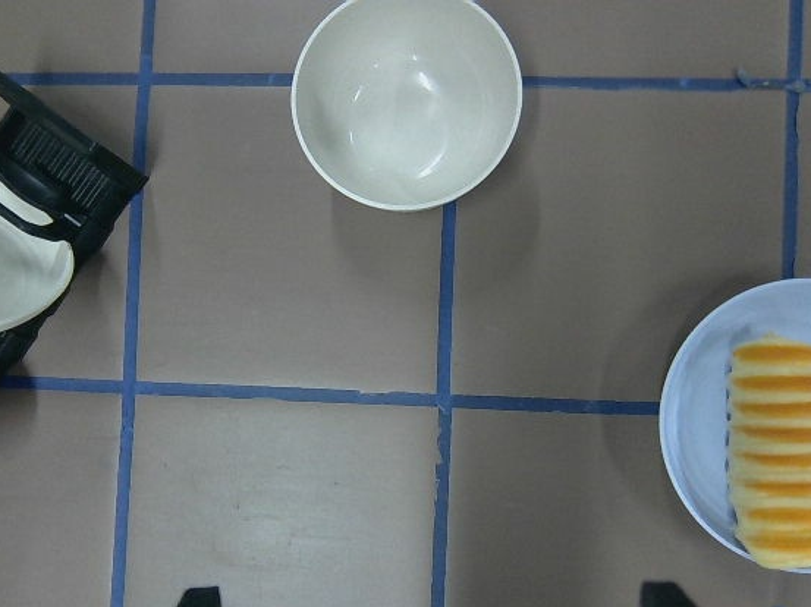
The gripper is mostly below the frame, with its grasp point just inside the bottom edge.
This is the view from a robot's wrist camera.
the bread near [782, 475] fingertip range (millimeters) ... 373
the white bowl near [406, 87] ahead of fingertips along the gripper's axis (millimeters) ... 370
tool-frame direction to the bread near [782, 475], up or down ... down
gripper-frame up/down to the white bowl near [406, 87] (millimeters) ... up by 215
